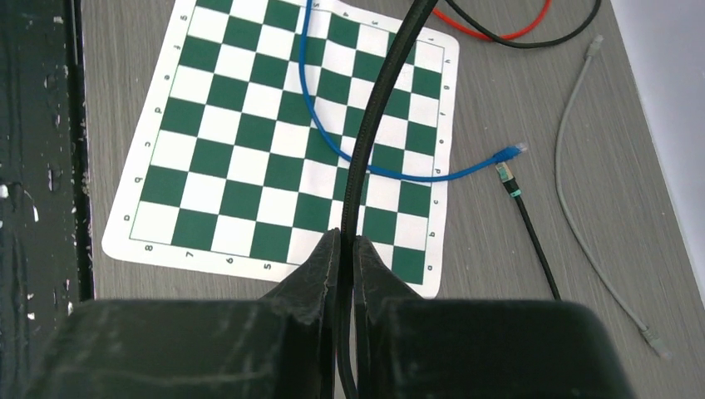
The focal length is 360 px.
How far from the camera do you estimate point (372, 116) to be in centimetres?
11.9

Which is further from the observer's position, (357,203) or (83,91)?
(83,91)

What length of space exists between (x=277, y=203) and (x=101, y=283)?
0.174m

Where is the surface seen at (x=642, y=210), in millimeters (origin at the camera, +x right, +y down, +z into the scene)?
(390, 14, 482)

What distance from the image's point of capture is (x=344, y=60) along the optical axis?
1.384 feet

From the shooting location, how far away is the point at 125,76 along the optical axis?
1.189ft

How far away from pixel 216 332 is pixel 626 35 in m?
0.712

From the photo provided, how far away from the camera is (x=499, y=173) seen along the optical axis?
0.441 meters

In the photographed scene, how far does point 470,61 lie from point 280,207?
31.0 cm

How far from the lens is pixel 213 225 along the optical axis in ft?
1.159

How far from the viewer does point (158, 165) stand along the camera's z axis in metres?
0.353

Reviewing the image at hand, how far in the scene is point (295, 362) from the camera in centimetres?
4.7

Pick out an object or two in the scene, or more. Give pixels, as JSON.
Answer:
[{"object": "black cable", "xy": [374, 116]}]

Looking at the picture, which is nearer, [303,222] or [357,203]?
[357,203]

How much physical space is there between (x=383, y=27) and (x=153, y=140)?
0.295 metres

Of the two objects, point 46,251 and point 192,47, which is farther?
point 192,47

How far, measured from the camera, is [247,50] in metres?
0.397

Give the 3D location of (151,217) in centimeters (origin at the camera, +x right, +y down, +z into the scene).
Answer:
(-19.4, 1.6, 34.2)
